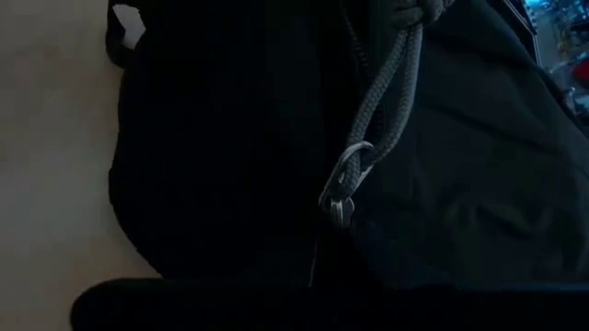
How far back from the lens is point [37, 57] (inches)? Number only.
5.7
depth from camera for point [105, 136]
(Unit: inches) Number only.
6.0
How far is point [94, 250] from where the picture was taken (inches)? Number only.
5.4
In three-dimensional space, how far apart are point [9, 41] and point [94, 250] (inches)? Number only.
4.2
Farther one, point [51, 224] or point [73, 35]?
point [73, 35]
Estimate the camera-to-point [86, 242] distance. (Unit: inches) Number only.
5.4
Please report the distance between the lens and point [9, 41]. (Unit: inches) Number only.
5.5
